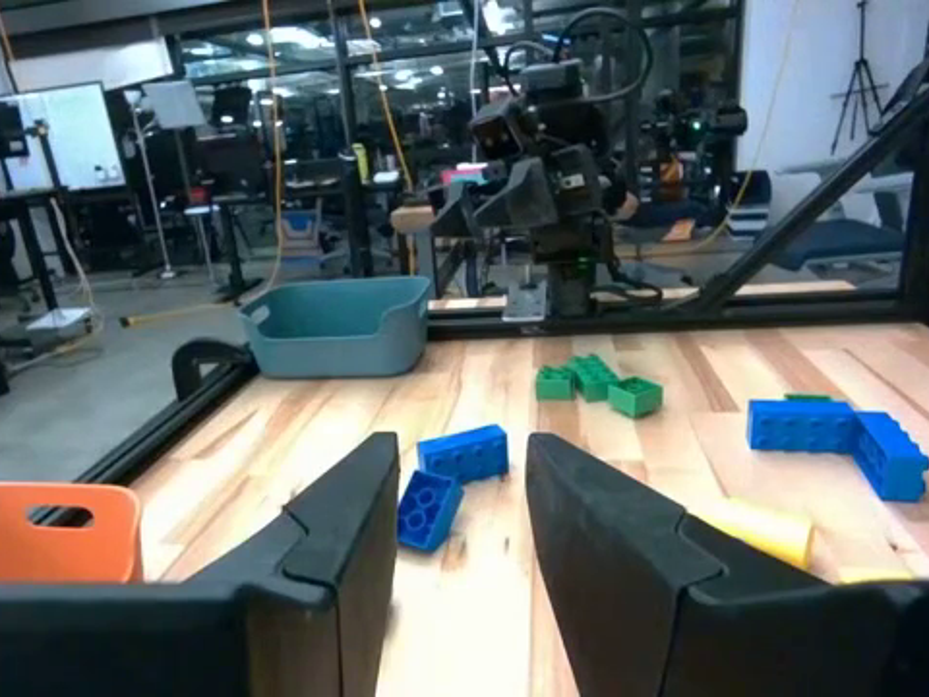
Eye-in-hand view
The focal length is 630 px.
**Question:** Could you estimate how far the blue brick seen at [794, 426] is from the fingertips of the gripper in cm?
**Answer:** 42.9 centimetres.

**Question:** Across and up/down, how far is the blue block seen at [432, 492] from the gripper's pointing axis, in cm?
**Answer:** Right 0.3 centimetres, down 16.5 centimetres.

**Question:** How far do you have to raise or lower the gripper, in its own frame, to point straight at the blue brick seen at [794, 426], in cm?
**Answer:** Down 14.5 centimetres.

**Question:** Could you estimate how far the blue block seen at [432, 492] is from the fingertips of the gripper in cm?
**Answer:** 30.1 centimetres.

